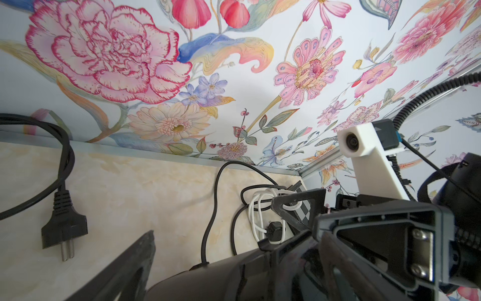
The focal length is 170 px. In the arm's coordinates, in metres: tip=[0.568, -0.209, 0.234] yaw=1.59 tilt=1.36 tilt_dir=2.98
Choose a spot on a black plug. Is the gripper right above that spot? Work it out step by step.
Black plug: pixel (63, 227)
Where the gripper would land: (126, 297)
Gap right in the picture ≈ -0.094 m
Gap up in the picture ≈ 0.046 m
Picture right, in the arm's axes = (cos(yaw), sin(yaw)) = (cos(1.59), sin(1.59)) = (-0.019, 1.000)
Picture up, in the arm's axes = (-sin(yaw), cos(yaw)) = (-1.000, -0.019)
Move = gap right × picture right + gap up × picture up = -0.094 × (-0.019, 1.000) + 0.046 × (-1.000, -0.019) = (-0.044, -0.095) m
New position = tip + move = (0.568, -0.209) + (-0.044, -0.095) = (0.524, -0.304) m
Distance to move = √((-0.044)² + (-0.095)²) = 0.105 m
Lined up (within 0.02 m)? 0.105 ≥ 0.02, so no
